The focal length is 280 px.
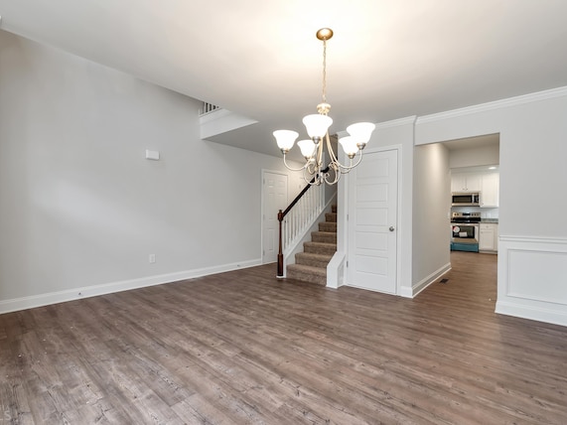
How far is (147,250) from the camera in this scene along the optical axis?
4360 mm

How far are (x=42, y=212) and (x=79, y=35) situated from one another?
2327mm

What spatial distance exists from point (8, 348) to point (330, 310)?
2.97 m

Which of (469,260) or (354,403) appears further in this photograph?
(469,260)

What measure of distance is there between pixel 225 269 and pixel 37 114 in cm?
353

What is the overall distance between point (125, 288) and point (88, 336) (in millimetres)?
1587

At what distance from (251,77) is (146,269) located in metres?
3.27

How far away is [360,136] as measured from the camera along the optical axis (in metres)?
2.00

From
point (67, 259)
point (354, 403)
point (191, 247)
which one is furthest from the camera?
point (191, 247)

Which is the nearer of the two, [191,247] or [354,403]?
[354,403]

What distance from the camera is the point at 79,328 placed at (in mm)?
2761

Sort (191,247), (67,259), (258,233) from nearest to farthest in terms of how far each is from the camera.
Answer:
(67,259) → (191,247) → (258,233)

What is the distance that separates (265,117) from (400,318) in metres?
2.97

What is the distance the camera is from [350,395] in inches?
69.2

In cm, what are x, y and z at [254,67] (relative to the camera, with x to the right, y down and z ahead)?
(-26, -130, 252)

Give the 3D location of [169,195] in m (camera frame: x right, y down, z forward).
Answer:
(-1.86, -0.28, 4.60)

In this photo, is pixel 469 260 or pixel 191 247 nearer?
pixel 191 247

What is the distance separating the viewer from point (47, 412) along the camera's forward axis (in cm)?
161

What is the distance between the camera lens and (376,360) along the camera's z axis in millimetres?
2166

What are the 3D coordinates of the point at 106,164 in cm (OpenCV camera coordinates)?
(-245, -67, 392)

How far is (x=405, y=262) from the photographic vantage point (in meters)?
3.80

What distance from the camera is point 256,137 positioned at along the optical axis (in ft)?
15.8

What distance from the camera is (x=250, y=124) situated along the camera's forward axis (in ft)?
13.5
